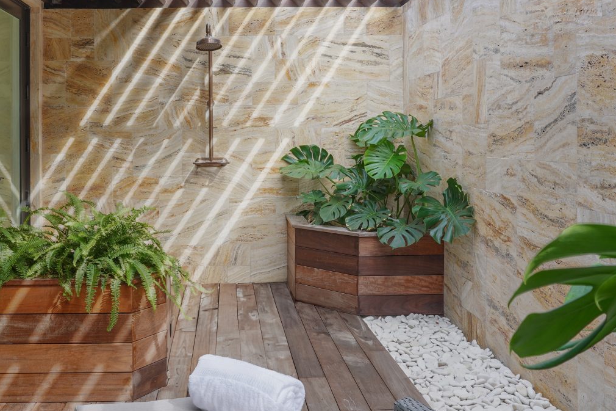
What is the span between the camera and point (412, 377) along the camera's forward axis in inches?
130

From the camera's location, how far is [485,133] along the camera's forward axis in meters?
3.61

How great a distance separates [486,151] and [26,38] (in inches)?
134

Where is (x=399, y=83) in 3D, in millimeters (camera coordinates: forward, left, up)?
(5128, -722, 980)

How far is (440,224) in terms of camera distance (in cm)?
393

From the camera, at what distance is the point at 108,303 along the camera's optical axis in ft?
9.30

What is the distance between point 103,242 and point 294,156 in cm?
222

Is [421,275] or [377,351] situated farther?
[421,275]

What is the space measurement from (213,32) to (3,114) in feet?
5.63

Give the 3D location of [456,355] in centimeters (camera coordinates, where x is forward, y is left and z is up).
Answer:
(363, -78, -79)

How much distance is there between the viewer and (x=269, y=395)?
5.74 ft

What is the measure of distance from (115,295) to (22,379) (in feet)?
1.96

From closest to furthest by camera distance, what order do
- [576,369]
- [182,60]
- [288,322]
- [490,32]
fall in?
[576,369]
[490,32]
[288,322]
[182,60]

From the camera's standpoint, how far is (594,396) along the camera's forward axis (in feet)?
8.89

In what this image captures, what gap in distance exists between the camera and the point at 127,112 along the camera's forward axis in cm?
495

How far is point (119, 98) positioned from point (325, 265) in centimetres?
210

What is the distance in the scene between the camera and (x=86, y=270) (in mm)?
2789

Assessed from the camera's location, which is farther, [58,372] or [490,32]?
[490,32]

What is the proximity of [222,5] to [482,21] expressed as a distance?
2.16 meters

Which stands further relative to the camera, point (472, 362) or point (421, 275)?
point (421, 275)

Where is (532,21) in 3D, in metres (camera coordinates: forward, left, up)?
(3.03, -1.05, 0.87)

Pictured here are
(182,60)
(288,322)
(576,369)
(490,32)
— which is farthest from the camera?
(182,60)

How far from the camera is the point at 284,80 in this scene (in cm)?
506
